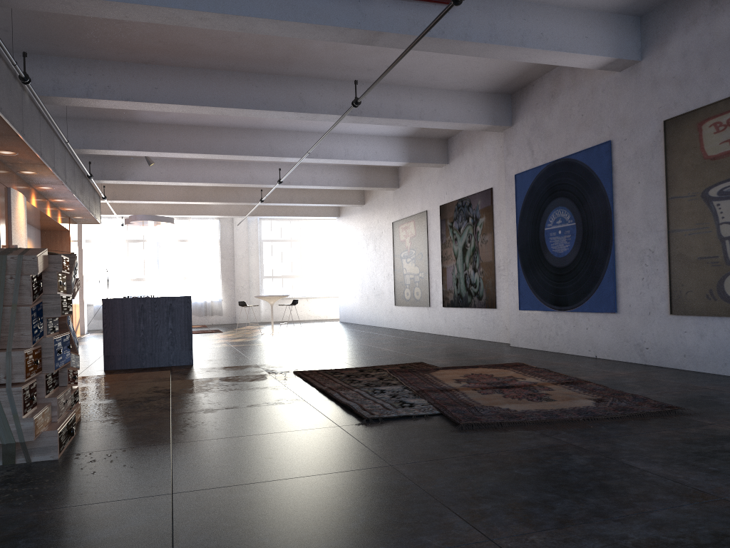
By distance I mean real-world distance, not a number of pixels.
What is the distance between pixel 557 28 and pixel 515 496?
5643 mm

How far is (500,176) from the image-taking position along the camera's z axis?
35.3 ft

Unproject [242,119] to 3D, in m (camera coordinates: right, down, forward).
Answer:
(-2.56, -2.89, 10.84)

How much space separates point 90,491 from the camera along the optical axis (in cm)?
306

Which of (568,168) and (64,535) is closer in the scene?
(64,535)

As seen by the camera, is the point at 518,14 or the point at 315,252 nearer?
the point at 518,14

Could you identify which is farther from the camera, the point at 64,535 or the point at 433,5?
the point at 433,5

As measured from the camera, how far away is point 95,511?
2773 mm

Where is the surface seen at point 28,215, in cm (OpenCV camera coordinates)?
(-621, -124, 1078)

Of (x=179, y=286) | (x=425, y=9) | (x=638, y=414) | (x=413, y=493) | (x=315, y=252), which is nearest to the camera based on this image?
(x=413, y=493)

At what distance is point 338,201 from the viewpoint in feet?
58.9

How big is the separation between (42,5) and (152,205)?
14.2 metres

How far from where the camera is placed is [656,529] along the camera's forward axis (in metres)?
2.37

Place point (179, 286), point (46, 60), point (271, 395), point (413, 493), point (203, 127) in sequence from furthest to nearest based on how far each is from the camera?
1. point (179, 286)
2. point (203, 127)
3. point (46, 60)
4. point (271, 395)
5. point (413, 493)

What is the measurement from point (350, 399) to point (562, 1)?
4768 millimetres

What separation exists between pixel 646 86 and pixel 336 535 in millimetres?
6494

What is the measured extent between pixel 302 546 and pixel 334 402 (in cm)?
305

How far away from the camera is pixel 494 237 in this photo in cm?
1102

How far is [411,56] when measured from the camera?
8.19m

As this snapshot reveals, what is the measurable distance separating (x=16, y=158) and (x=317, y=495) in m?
6.98

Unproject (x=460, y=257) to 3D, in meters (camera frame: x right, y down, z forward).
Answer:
(1.33, -0.58, 12.32)

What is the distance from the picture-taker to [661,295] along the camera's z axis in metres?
7.01

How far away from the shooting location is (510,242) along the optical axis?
10.1 metres
